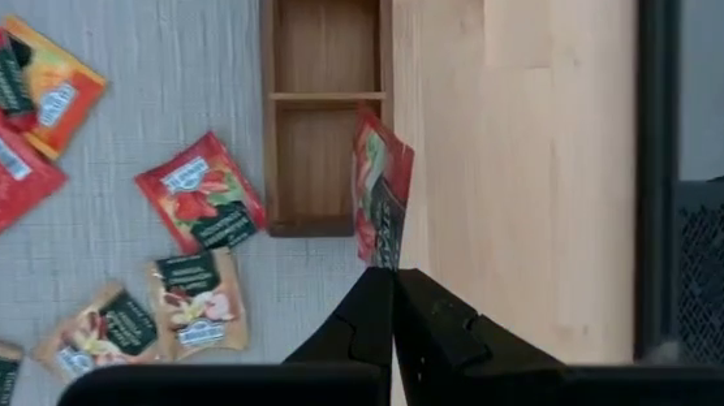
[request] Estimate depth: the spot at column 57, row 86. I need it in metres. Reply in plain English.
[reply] From the viewpoint of this photo, the spot at column 57, row 86 is 0.277 metres away.
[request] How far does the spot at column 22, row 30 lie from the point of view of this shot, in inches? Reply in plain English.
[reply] Relative to the camera, the spot at column 22, row 30 sits at a depth of 10.9 inches.
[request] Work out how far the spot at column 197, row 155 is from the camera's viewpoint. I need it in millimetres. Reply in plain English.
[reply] Seen from the camera, the spot at column 197, row 155 lies at a depth of 287 millimetres.
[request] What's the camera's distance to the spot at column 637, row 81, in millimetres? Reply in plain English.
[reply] The spot at column 637, row 81 appears at a camera distance of 319 millimetres.
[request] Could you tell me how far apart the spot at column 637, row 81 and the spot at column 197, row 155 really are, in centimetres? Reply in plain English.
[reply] A straight line from the spot at column 637, row 81 to the spot at column 197, row 155 would be 32.4 centimetres long.
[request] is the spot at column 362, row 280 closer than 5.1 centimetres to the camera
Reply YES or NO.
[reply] NO.
